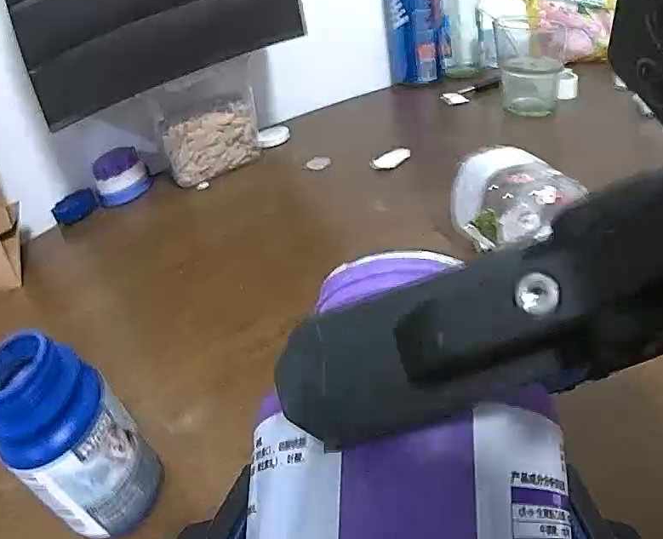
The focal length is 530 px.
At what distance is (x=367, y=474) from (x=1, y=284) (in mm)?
498

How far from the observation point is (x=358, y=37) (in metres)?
0.653

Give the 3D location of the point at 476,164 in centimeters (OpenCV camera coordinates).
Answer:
(9.1, -6.9, 32.6)

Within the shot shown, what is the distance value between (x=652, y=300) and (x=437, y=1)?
673 millimetres

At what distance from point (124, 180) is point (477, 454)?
538 mm

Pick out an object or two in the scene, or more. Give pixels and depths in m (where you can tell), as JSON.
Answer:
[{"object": "clear jar", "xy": [511, 204]}, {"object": "blue bottle", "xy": [71, 444], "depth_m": 0.189}, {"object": "wooden table", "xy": [206, 274], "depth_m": 0.392}]

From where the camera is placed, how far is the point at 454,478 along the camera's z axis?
0.071 metres

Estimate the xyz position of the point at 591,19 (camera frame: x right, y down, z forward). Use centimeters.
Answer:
(39.8, -42.2, 70.4)

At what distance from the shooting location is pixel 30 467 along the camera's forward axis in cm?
18.4

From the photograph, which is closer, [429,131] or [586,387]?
[586,387]

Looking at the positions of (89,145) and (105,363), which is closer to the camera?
(105,363)

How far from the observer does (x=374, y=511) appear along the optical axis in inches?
2.70

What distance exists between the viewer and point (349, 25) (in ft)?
2.097

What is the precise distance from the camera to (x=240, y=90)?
510 mm

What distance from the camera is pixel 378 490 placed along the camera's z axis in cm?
7.0

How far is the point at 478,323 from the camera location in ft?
0.210

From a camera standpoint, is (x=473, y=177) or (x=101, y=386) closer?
(x=101, y=386)

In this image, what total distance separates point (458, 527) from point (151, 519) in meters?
0.214
